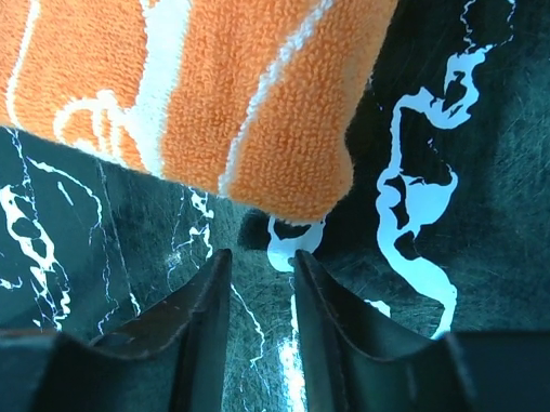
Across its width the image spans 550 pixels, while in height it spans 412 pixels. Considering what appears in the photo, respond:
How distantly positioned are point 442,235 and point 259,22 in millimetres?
86

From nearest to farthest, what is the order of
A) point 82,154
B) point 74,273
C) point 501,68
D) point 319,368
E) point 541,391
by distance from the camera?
point 541,391
point 319,368
point 501,68
point 82,154
point 74,273

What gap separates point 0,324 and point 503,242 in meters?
0.250

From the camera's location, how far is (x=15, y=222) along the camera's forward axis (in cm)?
19.3

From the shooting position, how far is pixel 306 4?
8.3cm

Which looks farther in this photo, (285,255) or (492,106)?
(285,255)

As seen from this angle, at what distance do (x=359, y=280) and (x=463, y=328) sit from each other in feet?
0.123

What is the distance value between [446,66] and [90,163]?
5.18 inches

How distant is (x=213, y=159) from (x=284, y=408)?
0.133 metres

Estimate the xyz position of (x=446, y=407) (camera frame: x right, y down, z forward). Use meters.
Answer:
(0.014, 0.016, 0.034)

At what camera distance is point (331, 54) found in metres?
0.086

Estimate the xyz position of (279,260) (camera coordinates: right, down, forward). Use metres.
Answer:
(0.002, 0.020, 0.155)

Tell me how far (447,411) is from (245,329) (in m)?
0.146

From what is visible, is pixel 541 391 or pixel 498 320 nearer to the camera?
pixel 541 391

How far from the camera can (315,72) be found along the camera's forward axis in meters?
0.087

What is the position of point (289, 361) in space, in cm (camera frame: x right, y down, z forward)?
(0.6, 6.4, 17.3)

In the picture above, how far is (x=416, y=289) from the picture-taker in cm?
14.3

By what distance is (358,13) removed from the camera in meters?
0.085

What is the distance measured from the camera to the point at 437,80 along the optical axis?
116mm

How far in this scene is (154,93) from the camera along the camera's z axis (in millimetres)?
99

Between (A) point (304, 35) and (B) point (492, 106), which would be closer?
(A) point (304, 35)

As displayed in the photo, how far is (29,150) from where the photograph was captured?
0.570 ft

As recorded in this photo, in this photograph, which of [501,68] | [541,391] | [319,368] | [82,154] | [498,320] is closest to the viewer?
[541,391]
